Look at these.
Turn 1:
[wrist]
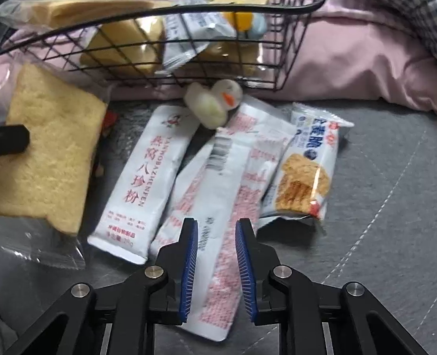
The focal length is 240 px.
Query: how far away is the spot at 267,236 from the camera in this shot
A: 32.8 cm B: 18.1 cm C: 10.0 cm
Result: B: 18.1 cm
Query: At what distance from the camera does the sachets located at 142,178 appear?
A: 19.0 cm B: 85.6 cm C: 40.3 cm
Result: A: 19.0 cm
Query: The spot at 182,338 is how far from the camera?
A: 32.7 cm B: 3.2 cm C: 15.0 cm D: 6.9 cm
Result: C: 15.0 cm
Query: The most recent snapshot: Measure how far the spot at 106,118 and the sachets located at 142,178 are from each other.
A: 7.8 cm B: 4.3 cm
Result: A: 7.8 cm
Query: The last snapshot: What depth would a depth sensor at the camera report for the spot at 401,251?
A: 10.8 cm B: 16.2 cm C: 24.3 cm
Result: B: 16.2 cm
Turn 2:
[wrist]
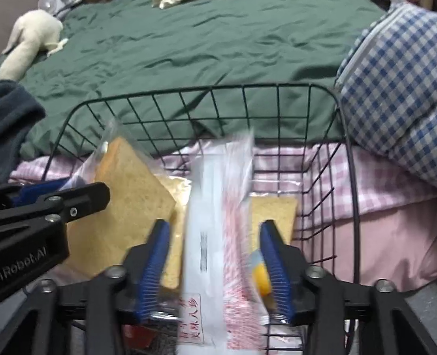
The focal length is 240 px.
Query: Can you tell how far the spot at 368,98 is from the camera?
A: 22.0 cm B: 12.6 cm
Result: A: 22.0 cm
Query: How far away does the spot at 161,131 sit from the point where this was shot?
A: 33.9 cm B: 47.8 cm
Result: A: 33.9 cm
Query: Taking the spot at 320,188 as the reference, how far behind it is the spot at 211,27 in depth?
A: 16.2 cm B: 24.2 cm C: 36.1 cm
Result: C: 36.1 cm
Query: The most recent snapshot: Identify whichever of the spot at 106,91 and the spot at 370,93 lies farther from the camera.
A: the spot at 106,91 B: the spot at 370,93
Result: A: the spot at 106,91
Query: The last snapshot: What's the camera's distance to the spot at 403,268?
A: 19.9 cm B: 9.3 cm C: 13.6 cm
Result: A: 19.9 cm
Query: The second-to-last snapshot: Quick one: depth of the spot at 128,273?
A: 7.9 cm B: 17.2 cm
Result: B: 17.2 cm
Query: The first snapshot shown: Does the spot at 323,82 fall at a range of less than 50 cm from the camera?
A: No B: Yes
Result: B: Yes
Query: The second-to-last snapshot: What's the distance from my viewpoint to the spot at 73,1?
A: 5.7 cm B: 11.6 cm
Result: B: 11.6 cm
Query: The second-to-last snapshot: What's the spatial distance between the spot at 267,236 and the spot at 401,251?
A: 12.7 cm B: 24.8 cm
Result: A: 12.7 cm
